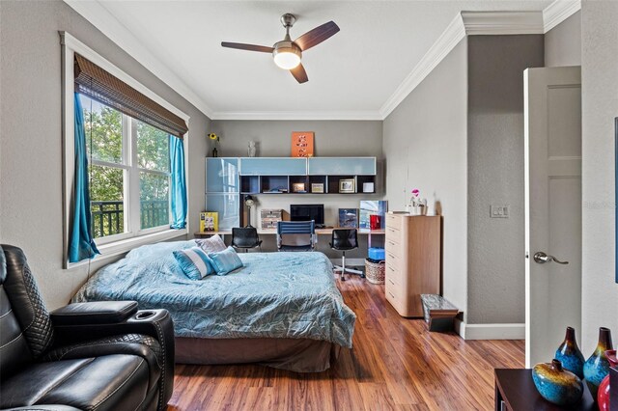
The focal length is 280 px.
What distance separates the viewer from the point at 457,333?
2.64 metres

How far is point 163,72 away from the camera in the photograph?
128 inches

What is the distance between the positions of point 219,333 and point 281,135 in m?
3.87

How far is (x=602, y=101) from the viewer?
1.22 m

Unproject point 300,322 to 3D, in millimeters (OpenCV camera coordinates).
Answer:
(-59, 837, 1985)

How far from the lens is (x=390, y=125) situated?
4.73m

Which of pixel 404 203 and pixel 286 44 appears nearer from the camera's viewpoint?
pixel 286 44

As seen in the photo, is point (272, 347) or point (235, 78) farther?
point (235, 78)

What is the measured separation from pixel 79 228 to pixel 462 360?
10.3 ft

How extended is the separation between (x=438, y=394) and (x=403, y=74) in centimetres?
337

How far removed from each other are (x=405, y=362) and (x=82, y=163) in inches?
116

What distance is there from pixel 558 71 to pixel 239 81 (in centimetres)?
324

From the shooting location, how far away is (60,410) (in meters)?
0.99

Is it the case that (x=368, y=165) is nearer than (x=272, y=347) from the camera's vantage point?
No

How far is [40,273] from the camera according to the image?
184 cm

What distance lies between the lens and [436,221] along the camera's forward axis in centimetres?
297

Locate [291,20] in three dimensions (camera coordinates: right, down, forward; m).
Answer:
(-0.15, -1.57, 2.36)

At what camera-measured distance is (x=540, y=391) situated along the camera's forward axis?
1.00 m

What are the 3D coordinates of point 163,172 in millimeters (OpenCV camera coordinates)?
(-1886, -432, 3611)

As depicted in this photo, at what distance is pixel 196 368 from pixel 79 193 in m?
1.59

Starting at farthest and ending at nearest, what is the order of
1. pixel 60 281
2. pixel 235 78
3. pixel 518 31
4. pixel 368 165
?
pixel 368 165, pixel 235 78, pixel 518 31, pixel 60 281

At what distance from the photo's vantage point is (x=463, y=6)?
226 centimetres

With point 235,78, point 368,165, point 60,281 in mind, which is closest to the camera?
point 60,281
